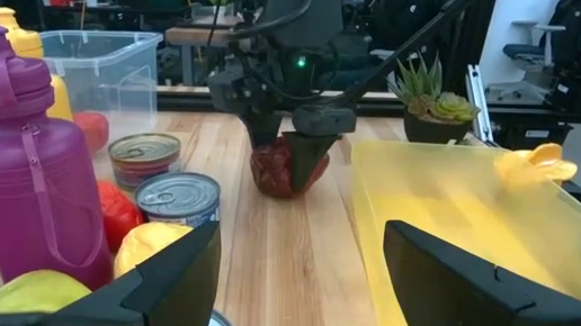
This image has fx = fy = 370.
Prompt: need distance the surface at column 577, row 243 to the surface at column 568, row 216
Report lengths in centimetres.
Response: 2.6 cm

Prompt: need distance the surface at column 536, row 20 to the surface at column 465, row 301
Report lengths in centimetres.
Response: 461.5 cm

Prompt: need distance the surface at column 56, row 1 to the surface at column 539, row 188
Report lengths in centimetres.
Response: 404.1 cm

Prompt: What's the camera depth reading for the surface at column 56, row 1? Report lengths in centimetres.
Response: 325.3 cm

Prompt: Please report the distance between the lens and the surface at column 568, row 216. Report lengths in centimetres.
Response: 33.4 cm

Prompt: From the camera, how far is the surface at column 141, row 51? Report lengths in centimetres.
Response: 48.5 cm

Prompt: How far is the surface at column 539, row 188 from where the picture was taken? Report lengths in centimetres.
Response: 38.1 cm

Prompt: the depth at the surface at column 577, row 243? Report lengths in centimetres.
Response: 32.0 cm

